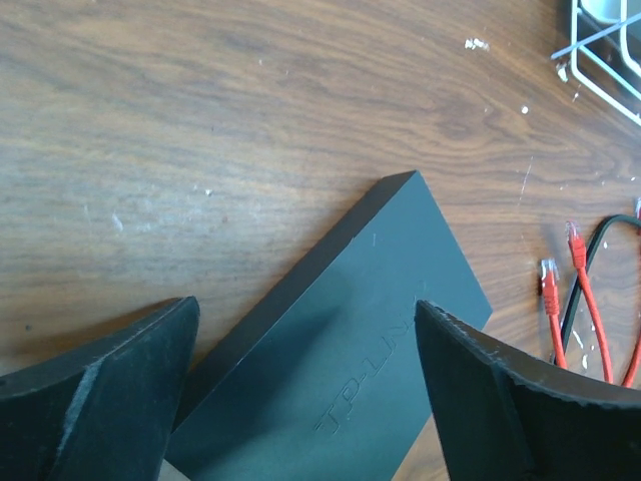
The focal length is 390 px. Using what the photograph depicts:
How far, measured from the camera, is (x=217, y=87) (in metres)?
0.160

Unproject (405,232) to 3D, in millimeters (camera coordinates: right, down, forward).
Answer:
(37, -5, 185)

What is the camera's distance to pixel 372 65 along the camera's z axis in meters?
0.209

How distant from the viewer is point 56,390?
0.070 metres

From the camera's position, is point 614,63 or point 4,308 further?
point 614,63

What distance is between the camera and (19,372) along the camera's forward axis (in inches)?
3.16

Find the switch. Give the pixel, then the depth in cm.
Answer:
(351,341), 16.6 cm

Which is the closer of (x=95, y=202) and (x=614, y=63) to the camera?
(x=95, y=202)

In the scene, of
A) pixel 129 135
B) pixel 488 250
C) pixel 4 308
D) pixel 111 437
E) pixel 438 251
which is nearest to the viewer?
pixel 111 437

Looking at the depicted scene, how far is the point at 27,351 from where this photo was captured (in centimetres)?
12.3

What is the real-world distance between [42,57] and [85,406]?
0.114m

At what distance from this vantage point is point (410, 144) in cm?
22.5

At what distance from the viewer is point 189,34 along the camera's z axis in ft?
0.504

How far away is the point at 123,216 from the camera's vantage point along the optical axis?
0.456 ft

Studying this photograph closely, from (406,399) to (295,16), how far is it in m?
0.188

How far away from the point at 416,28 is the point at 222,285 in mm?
187

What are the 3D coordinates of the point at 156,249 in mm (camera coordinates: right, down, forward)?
(-64, 2, 145)

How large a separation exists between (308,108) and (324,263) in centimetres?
7.5
